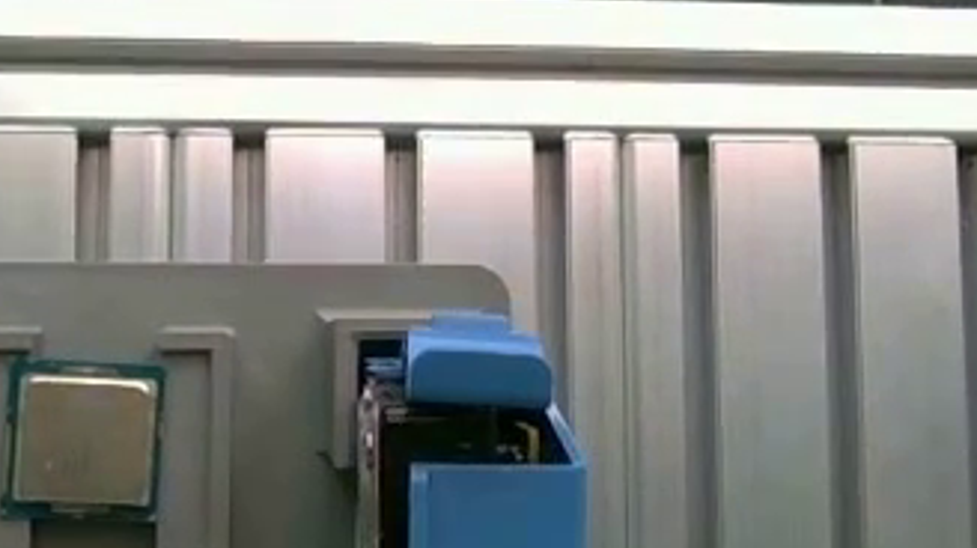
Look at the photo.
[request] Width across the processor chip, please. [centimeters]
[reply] 3.4 cm
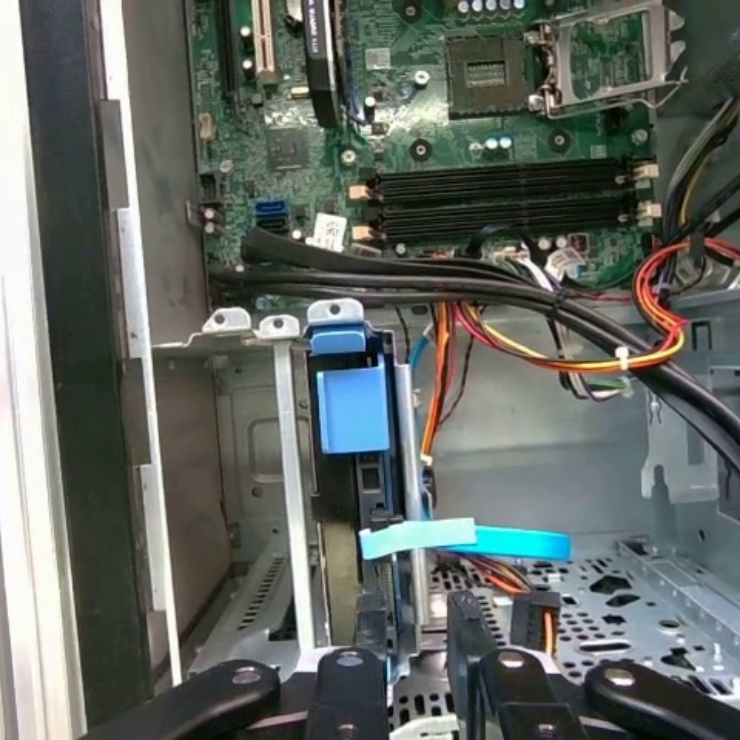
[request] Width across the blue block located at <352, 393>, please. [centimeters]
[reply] 2.1 cm
